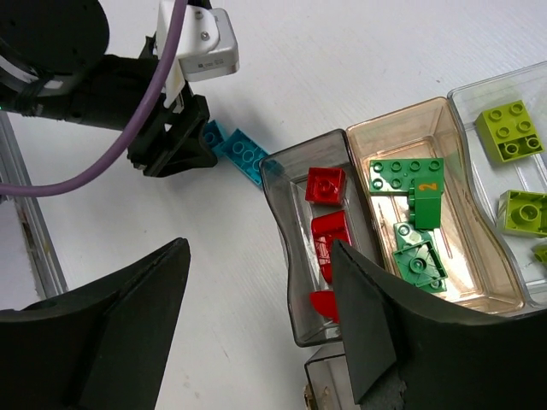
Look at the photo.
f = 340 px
(1) To group a napkin with the small green brick at column 391, row 175, which side of the photo, right or left, should it be placed on?
Solution: Right
(2) From the camera's view, to catch the green lego at column 506, row 128 before it topples sideways into the small green brick at column 391, row 175, put the support on its right or left side?
Solution: Left
(3) Should a hand pushing the green lego at column 506, row 128 toward the gripper rest on its left side, camera's view?
Solution: No
